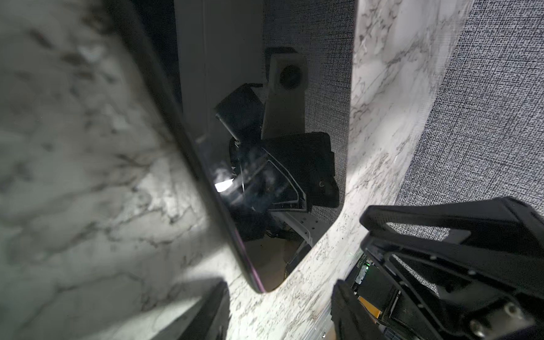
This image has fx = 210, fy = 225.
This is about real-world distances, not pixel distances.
The spot at pixel (512, 157) and the spot at pixel (217, 317) are 0.664 m apart.
Measured point to point, the spot at pixel (371, 299) and the spot at pixel (473, 244) are 0.322 m apart.
Comparing how far the spot at pixel (512, 157) and the spot at pixel (217, 317) are from the camera, the farther is the spot at pixel (512, 157).
From where the picture was taken, the spot at pixel (444, 12) is about 0.232 m away.
The distance from the camera to the spot at pixel (244, 189) is 0.082 m.
The camera sees the spot at pixel (371, 299) at a depth of 0.378 m.
